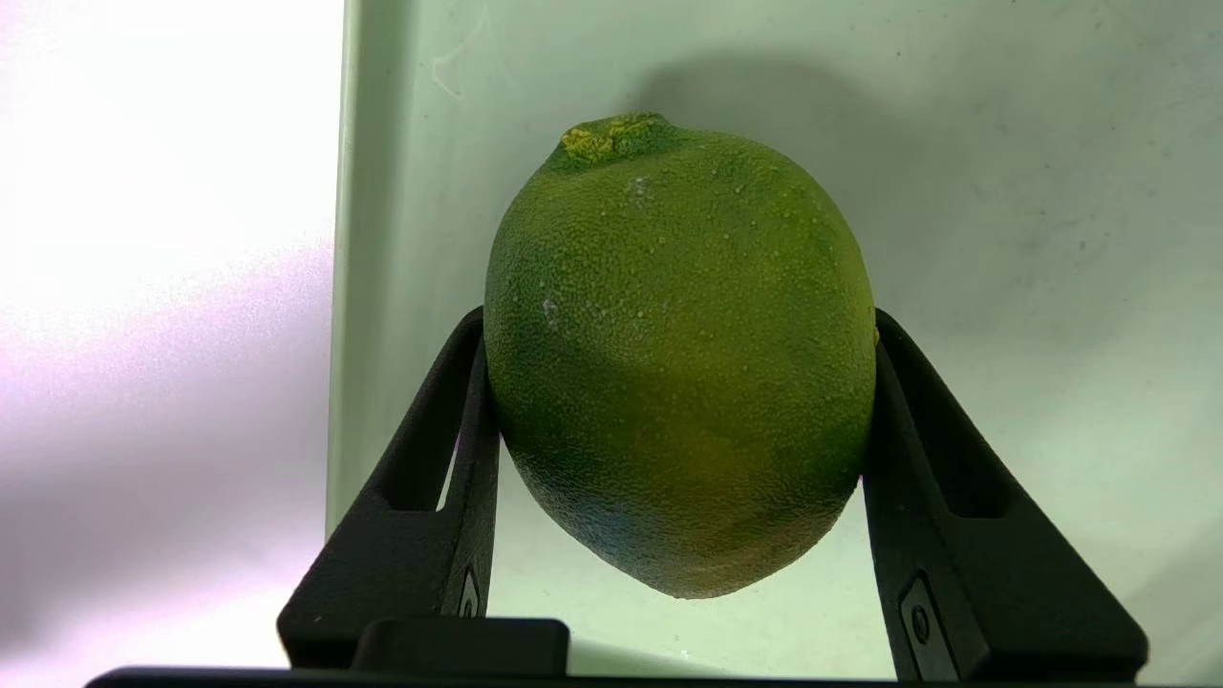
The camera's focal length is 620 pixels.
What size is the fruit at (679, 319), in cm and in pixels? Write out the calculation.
Physical size ≈ 7.6 cm
Edge pixels: (679, 128), (679, 596)
Size in the image = 596 - 128 = 468 px
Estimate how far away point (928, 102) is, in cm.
11.8
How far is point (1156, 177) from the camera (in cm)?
12.3
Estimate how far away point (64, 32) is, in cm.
12.1
